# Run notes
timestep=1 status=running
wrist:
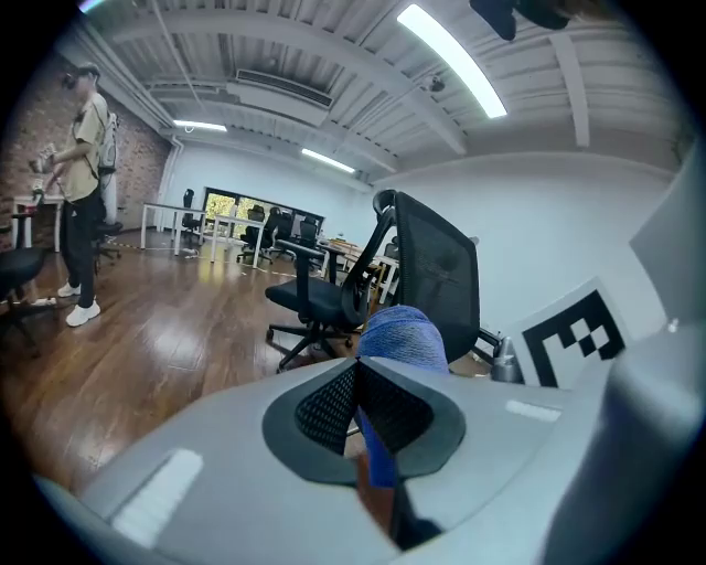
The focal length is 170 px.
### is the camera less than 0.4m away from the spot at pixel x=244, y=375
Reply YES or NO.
NO

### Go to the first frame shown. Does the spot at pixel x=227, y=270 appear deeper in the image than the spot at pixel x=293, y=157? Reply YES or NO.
NO

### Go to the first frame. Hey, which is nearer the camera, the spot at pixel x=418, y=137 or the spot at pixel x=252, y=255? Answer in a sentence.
Comparing the spot at pixel x=418, y=137 with the spot at pixel x=252, y=255, the nearer to the camera is the spot at pixel x=418, y=137.

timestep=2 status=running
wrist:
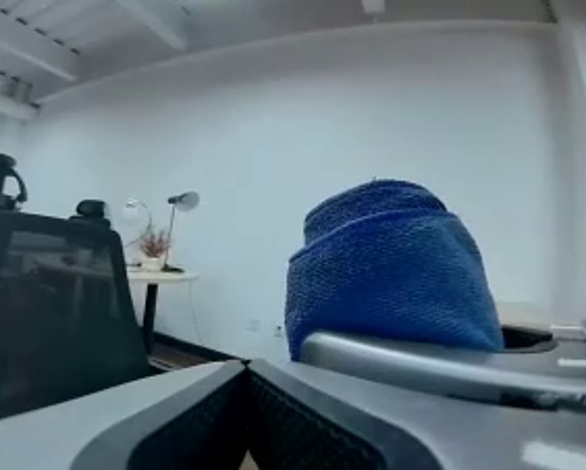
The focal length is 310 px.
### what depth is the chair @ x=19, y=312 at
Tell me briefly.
In camera coordinates, the chair @ x=19, y=312 has a depth of 0.42m.

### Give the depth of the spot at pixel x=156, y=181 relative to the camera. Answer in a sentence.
The spot at pixel x=156, y=181 has a depth from the camera of 2.59m.

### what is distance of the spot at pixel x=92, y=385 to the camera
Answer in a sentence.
Seen from the camera, the spot at pixel x=92, y=385 lies at a depth of 0.53m.

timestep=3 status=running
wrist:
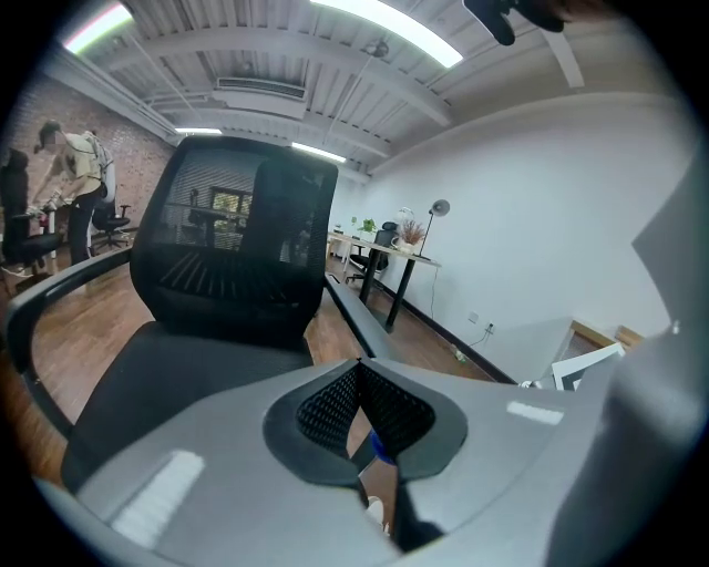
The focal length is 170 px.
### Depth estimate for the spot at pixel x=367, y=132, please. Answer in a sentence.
From where the picture was taken, the spot at pixel x=367, y=132 is about 2.76m away.

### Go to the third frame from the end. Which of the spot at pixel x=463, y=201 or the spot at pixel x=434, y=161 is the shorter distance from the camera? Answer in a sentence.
Of the spot at pixel x=463, y=201 and the spot at pixel x=434, y=161, the one in front from the camera's view is the spot at pixel x=463, y=201.

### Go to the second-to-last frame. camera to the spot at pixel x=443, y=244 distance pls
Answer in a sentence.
In camera coordinates, the spot at pixel x=443, y=244 has a depth of 0.12m.

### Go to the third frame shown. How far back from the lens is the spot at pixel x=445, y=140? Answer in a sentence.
In camera coordinates, the spot at pixel x=445, y=140 has a depth of 1.83m.

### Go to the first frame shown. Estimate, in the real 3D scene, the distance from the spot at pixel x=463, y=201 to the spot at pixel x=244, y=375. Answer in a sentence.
The spot at pixel x=463, y=201 and the spot at pixel x=244, y=375 are 3.09m apart.

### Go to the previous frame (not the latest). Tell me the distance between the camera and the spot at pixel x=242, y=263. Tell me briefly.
The depth of the spot at pixel x=242, y=263 is 2.35m.

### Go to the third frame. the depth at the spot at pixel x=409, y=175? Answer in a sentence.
The range from the camera to the spot at pixel x=409, y=175 is 2.59m.

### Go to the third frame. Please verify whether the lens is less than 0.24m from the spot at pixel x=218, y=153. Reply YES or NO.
NO

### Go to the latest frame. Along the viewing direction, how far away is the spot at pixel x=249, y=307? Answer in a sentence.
The z-distance from the camera to the spot at pixel x=249, y=307 is 0.37m.

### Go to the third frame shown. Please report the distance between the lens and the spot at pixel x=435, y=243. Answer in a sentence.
The range from the camera to the spot at pixel x=435, y=243 is 1.98m.

